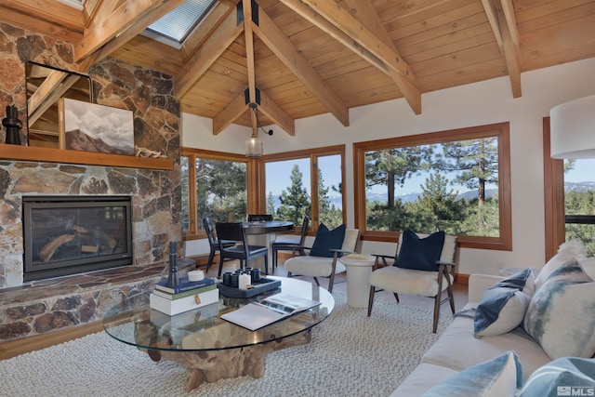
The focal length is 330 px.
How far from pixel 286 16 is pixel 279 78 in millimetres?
1171

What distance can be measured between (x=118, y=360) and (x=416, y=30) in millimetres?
4282

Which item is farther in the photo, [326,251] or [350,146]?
[350,146]

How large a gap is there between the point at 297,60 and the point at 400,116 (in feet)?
5.64

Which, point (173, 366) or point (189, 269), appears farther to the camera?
point (189, 269)

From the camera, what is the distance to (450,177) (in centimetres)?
452

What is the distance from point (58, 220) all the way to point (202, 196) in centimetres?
242

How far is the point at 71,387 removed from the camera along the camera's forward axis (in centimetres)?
205

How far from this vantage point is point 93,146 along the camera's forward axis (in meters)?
3.91

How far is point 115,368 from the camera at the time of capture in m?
2.27

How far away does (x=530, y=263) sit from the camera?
3885mm

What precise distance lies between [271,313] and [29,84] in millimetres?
3674

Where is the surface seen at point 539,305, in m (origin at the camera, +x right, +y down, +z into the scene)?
(1.12, 0.50, 1.52)

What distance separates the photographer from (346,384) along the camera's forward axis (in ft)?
6.64

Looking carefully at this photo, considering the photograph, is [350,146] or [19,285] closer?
[19,285]

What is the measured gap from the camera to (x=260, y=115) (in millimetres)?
6266

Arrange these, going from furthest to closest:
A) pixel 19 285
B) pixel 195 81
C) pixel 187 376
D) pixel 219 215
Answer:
pixel 219 215
pixel 195 81
pixel 19 285
pixel 187 376

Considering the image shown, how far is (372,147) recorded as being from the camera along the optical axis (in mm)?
5168

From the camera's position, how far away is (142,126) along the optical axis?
4.47 metres

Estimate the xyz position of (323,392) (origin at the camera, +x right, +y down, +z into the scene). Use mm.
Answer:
(158, 1157, 1943)

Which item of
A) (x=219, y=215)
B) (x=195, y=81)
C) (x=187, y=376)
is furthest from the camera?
(x=219, y=215)

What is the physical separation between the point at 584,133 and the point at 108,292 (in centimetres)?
403

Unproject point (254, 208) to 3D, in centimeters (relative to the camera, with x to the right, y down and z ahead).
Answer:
(-88, 21, 667)
